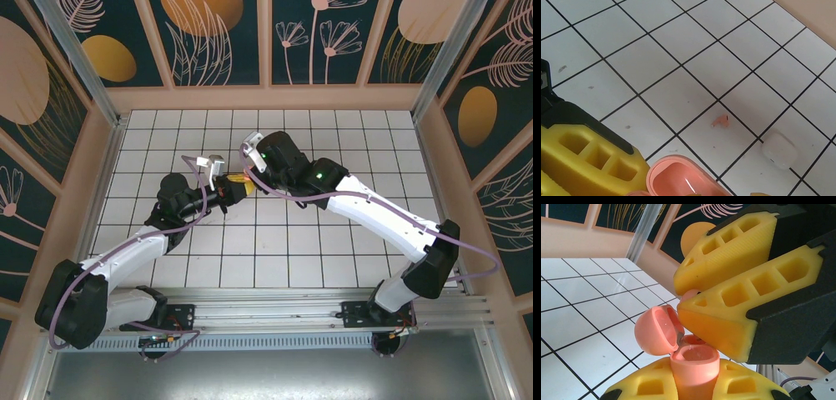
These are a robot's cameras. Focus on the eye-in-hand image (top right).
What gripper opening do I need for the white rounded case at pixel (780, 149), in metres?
roughly 0.06 m

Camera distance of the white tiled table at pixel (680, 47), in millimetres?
I'd estimate 463 mm.

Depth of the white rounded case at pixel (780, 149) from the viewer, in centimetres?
Close to 39 cm.

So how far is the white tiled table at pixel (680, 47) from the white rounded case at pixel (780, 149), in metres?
Looks like 0.28 m.

